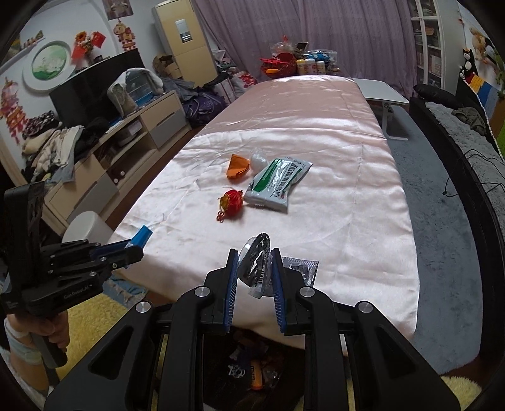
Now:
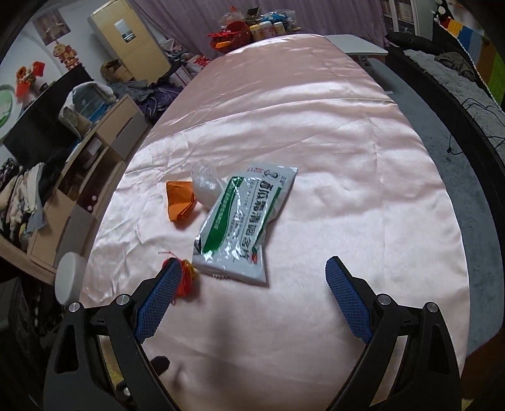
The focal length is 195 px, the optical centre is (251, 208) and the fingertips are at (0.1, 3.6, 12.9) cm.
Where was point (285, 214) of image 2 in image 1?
[302, 183]
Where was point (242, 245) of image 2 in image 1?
[276, 190]
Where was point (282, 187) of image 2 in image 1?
[302, 169]
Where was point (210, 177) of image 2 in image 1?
[262, 155]
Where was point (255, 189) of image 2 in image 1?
[288, 166]
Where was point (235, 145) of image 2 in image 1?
[276, 146]
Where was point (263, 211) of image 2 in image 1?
[290, 176]
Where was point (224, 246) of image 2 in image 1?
[266, 189]
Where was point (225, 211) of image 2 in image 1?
[269, 173]
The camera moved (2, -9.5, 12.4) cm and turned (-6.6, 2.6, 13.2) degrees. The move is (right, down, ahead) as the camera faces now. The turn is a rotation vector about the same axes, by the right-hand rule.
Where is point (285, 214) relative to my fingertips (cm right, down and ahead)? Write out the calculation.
In image 1: (302, 183)
Lens distortion: small
With the camera's turn undone = (302, 183) rotated by (6.6, -2.6, -13.2) degrees = (284, 150)
Disparity in y = 150 - 214 = -64 px
Pixels from centre = 150 - 208 = -58 px
Depth = (focal length × move down - pixels from centre × move ahead) / disparity = (195 × (-9.5) - (-58) × 12.4) / (-64) = (-1852.5 - (-719.2)) / (-64) = -1133.3 / (-64) = 17.7 cm
Right of the camera = (x - centre x) × depth / focal length = (285 - 251) × 17.7 / 195 = 3.1 cm
Down from the camera = (y - centre y) × depth / focal length = (214 - 208) × 17.7 / 195 = 0.5 cm
Offset = (right, down, depth) - fingertips = (3.1, 0.5, 17.7) - (0.1, 3.6, 12.9) = (3.0, -3.1, 4.8) cm
Would closing now pinch that exact spot? no
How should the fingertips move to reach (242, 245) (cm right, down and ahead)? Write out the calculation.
In image 1: (276, 190)
Lens distortion: small
With the camera's turn undone = (276, 190) rotated by (6.6, -2.6, -13.2) degrees = (260, 163)
Disparity in y = 163 - 245 = -82 px
Pixels from centre = 163 - 208 = -45 px
Depth = (focal length × move down - pixels from centre × move ahead) / disparity = (195 × (-9.5) - (-45) × 12.4) / (-82) = (-1852.5 - (-558)) / (-82) = -1294.5 / (-82) = 15.8 cm
Right of the camera = (x - centre x) × depth / focal length = (242 - 251) × 15.8 / 195 = -0.7 cm
Down from the camera = (y - centre y) × depth / focal length = (245 - 208) × 15.8 / 195 = 3.0 cm
Offset = (right, down, depth) - fingertips = (-0.7, 3.0, 15.8) - (0.1, 3.6, 12.9) = (-0.8, -0.6, 2.9) cm
Would closing now pinch that exact spot? no
